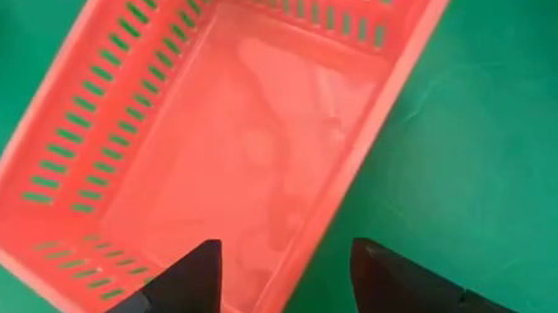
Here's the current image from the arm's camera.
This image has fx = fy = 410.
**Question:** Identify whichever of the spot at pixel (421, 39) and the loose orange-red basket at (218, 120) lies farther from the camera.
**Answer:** That would be the loose orange-red basket at (218, 120).

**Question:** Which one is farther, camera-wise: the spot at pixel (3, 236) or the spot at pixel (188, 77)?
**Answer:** The spot at pixel (188, 77) is deeper.

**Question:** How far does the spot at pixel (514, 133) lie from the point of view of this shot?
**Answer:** Looks like 167 mm.

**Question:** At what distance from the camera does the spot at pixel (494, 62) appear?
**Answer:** I'd say 176 mm.

